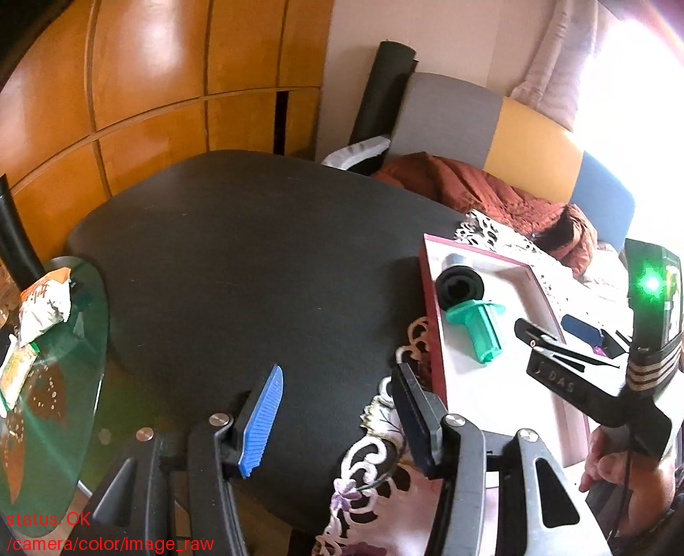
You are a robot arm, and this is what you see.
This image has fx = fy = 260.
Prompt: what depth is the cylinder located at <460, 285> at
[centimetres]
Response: 26.0

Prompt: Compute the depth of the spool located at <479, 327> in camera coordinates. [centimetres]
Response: 23.9

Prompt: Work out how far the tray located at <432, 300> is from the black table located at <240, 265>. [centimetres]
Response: 22.1

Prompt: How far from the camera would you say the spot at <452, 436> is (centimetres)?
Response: 7.0

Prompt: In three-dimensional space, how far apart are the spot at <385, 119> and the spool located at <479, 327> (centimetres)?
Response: 102.9

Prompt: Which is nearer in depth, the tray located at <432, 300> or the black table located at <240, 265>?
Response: tray

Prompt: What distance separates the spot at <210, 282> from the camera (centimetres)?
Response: 27.6

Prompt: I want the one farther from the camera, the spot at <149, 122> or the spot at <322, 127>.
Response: spot at <322, 127>

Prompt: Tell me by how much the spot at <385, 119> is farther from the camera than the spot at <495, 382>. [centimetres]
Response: 68.3

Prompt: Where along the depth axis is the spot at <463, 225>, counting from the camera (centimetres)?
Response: 43.6

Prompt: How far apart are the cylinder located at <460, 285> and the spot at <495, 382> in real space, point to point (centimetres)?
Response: 11.0

